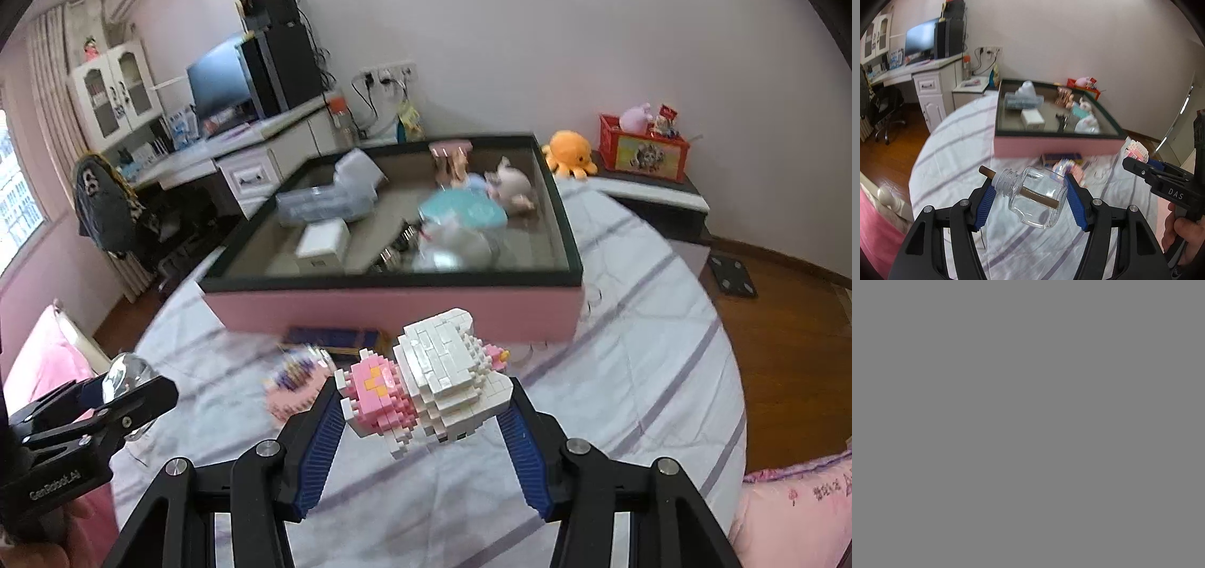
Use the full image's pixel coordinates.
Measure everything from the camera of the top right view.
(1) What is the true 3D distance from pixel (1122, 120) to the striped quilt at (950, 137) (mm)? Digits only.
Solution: 2130
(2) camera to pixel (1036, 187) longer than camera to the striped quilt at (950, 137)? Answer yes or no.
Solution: No
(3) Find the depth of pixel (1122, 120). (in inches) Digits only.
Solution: 64.5
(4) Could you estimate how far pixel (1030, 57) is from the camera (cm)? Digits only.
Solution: 114.1
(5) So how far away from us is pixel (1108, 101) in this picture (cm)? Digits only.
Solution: 145.1
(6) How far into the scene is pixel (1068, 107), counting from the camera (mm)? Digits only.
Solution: 360
